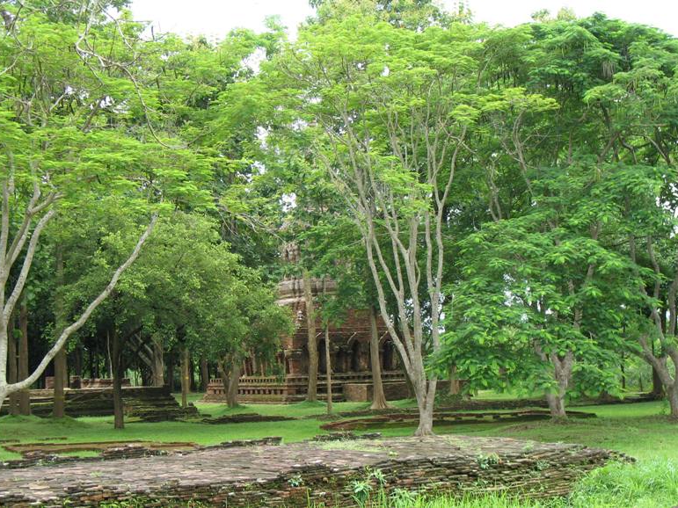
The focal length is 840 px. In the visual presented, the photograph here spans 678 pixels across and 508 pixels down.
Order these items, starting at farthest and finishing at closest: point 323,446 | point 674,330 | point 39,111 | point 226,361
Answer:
point 226,361
point 674,330
point 39,111
point 323,446

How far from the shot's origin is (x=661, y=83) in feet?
61.0

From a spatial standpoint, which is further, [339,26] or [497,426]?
[497,426]

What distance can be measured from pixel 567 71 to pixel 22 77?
37.2ft

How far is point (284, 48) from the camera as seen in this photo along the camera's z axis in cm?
1748

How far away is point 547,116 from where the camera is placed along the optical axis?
2099 cm

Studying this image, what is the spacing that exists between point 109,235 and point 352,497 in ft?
47.6

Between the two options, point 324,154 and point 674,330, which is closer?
point 324,154

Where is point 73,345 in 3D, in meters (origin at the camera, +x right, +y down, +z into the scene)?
(-7.43, 2.57, 23.61)

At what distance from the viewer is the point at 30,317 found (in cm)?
3288

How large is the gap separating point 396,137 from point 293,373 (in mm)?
21327

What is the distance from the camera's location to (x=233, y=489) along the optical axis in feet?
31.3

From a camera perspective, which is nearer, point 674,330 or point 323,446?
point 323,446

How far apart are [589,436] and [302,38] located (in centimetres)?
1014

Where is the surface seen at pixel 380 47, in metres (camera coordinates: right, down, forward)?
(0.84, -4.21, 17.10)

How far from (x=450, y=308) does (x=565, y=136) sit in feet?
19.9

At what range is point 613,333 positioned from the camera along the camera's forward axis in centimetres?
1778

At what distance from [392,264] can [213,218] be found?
5393 mm

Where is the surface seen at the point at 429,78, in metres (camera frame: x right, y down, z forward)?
(1.99, -3.85, 18.49)

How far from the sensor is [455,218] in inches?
972

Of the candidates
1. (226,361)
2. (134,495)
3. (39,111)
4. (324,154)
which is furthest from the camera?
(226,361)

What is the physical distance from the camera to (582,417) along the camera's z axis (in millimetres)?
23056

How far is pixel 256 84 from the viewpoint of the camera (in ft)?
57.4
